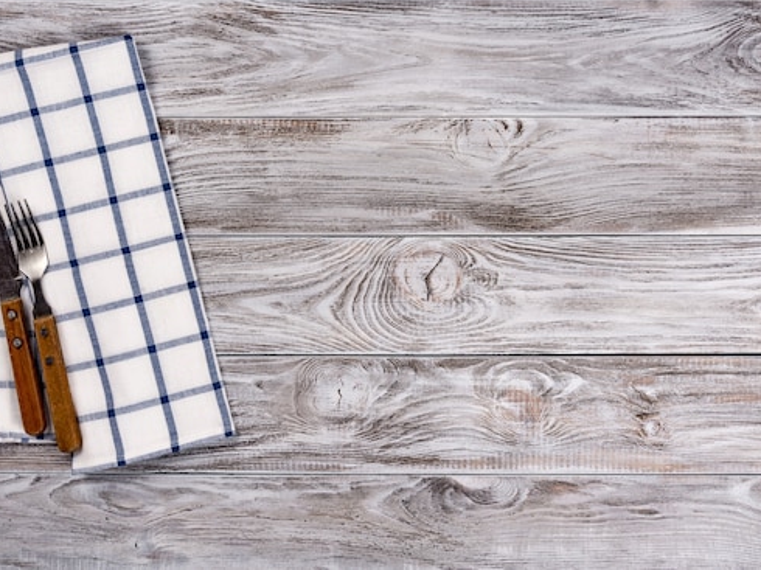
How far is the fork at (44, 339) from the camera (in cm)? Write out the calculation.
Endpoints: (19, 200), (74, 453)
Actual size ≈ 21.4 cm
Size in pixels = √((74 - 19)² + (453 - 200)²) = 259 px
Focal length ≈ 840 px
Depth = focal length × actual size / size in pixels = 840 × 21.4 / 259 = 69.4 cm
